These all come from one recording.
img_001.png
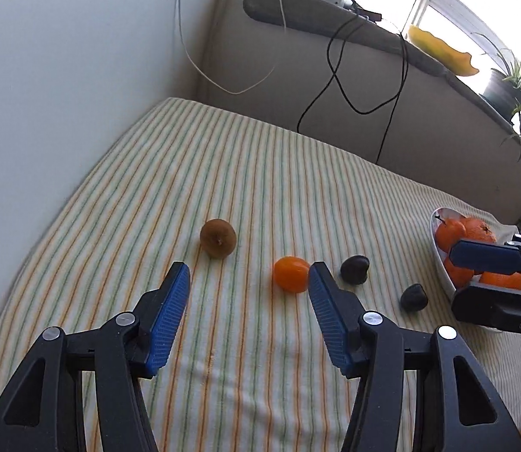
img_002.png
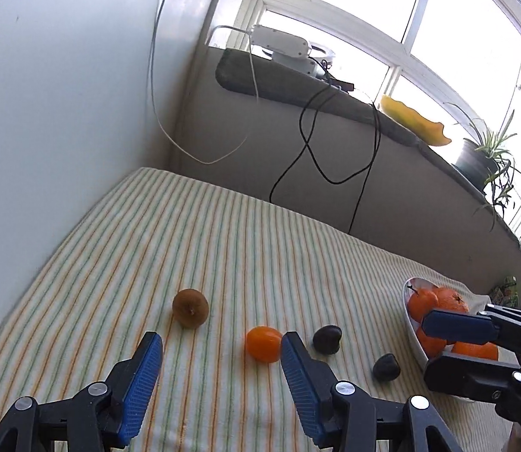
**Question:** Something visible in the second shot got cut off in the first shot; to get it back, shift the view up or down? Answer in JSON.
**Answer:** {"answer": "up"}

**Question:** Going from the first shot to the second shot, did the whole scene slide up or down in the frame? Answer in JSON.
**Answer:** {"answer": "down"}

